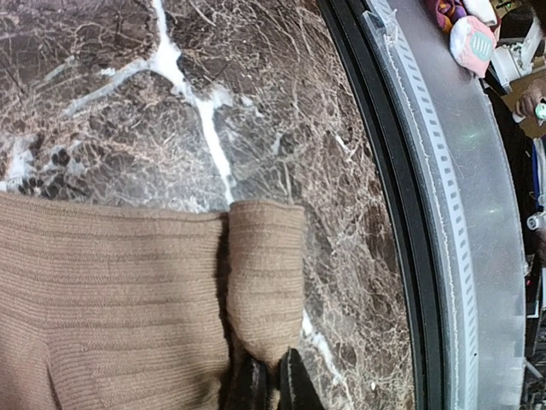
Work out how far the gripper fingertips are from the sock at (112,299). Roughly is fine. 0.06 meters
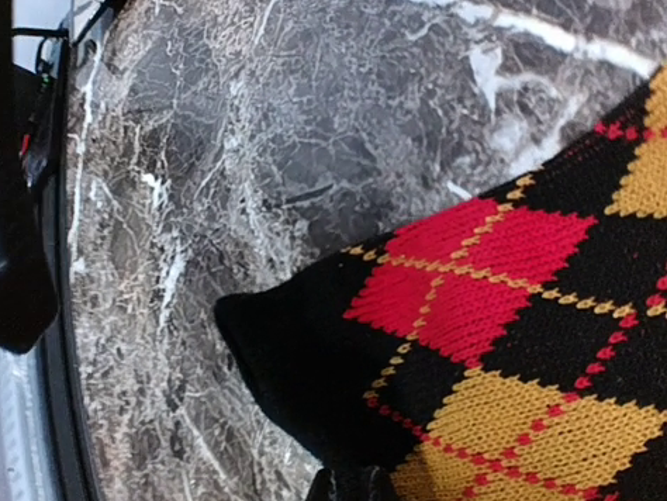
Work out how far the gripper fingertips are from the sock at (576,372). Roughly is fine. 0.05 meters
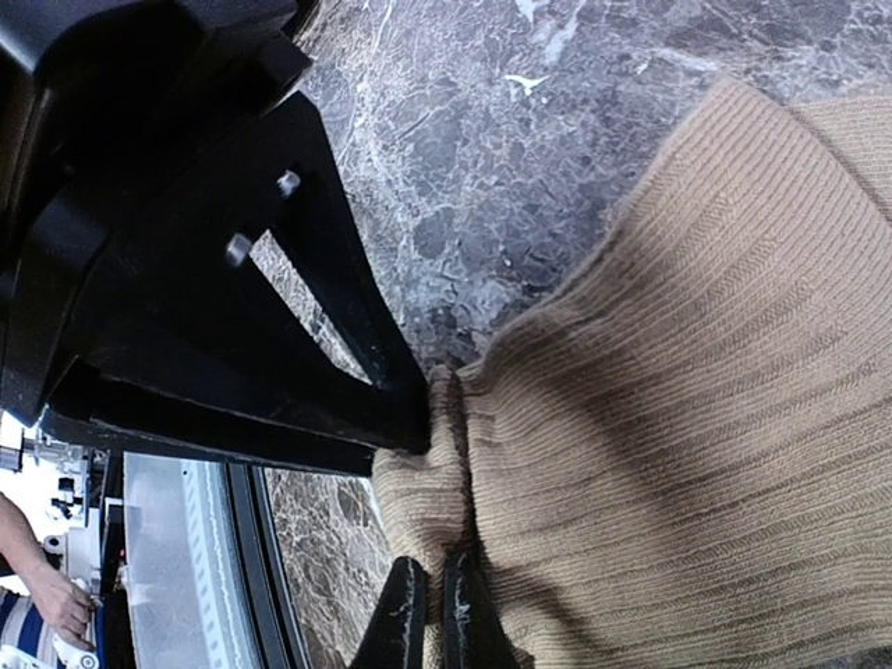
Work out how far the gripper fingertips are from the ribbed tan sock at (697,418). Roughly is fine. 0.06 meters
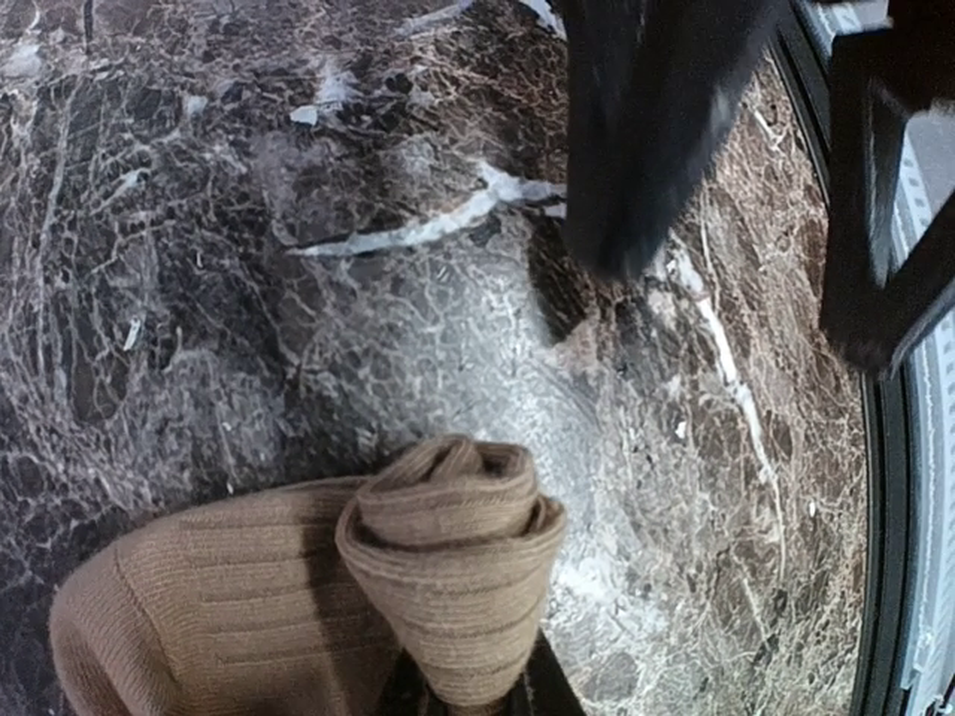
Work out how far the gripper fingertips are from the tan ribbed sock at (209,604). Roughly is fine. 0.05 meters
